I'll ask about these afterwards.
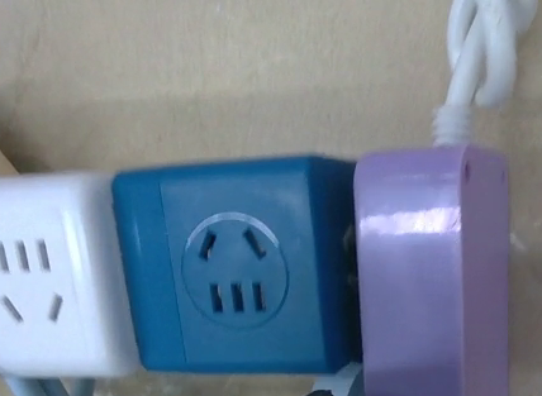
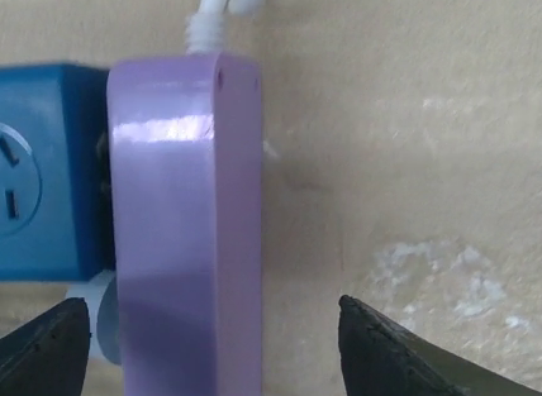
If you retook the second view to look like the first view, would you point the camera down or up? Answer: up
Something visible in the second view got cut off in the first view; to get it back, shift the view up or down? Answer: down
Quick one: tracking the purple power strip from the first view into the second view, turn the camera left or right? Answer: left
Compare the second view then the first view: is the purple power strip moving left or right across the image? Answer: right
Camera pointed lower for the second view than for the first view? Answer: yes
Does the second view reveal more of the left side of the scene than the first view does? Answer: no
